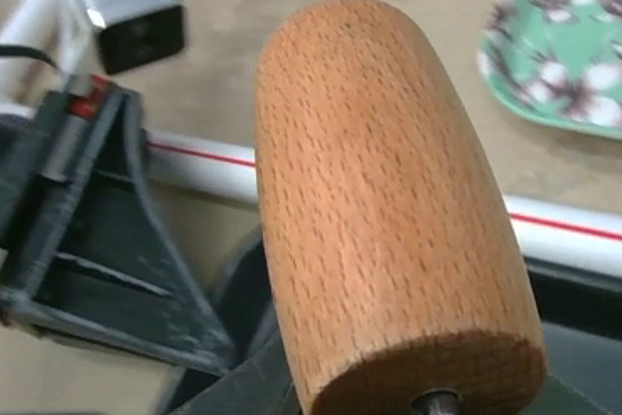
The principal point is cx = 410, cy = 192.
Write the position of the wooden roller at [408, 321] relative to the camera as x, y, z, in centimeters, using the axes x right, y down, z forward. (0.0, 1.3, 7.5)
